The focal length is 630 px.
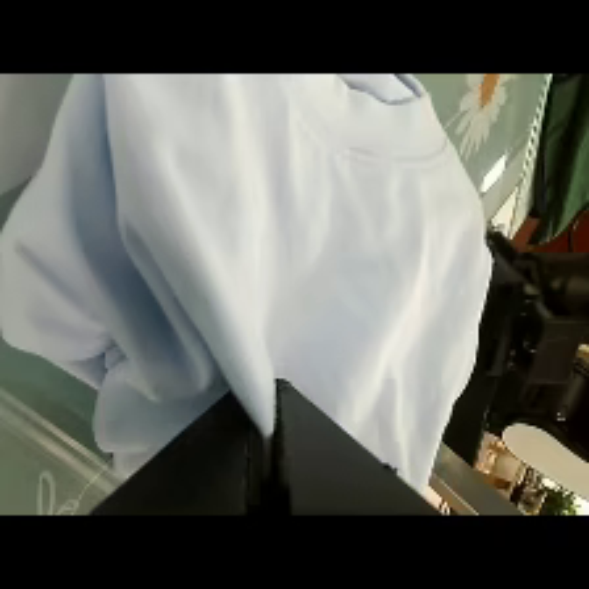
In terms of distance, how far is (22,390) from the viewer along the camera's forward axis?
0.720 feet

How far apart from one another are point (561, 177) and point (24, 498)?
723 millimetres

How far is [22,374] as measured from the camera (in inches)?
8.54

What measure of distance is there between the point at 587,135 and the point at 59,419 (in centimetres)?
69.6

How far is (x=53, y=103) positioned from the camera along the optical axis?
189 millimetres

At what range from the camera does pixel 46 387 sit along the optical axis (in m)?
0.228

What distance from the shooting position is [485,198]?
0.601m

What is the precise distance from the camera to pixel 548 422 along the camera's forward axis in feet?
1.596

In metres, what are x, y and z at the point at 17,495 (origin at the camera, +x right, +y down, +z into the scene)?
(-0.096, 0.071, 0.235)

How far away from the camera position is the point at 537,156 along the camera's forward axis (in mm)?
720

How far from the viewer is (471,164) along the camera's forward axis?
532 mm

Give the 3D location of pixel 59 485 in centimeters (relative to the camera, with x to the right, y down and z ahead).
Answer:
(-8.6, 7.2, 25.2)

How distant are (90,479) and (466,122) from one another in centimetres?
38.0

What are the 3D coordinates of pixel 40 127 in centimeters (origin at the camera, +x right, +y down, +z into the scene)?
(-7.0, -5.3, 18.8)

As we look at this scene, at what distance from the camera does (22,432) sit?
22.6cm
